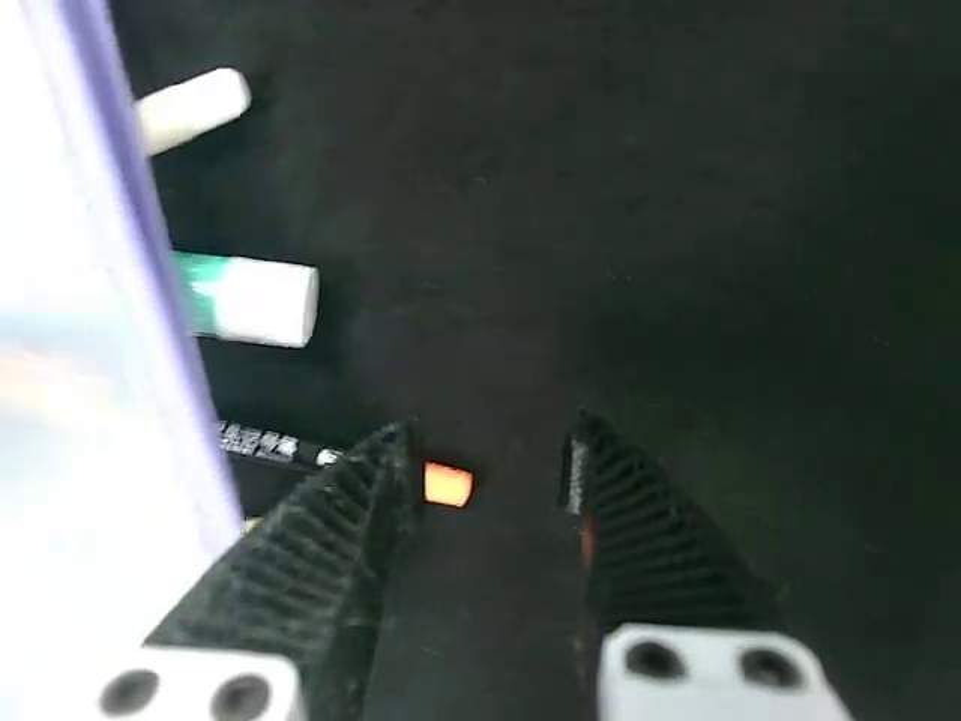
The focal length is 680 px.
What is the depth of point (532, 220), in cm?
18.5
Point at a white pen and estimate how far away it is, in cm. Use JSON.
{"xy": [192, 110], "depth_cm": 17.2}
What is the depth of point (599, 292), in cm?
19.0
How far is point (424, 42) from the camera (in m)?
0.176
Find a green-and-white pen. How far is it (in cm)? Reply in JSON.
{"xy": [248, 298], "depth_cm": 17.6}
